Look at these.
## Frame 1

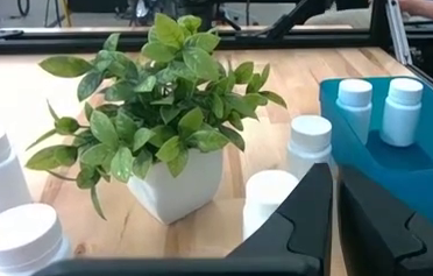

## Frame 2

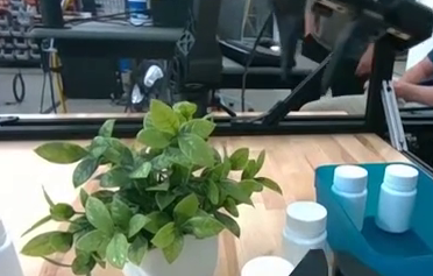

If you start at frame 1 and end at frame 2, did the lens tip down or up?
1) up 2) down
1) up

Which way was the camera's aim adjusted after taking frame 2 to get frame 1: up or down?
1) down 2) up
1) down

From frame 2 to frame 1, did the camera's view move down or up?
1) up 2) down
2) down

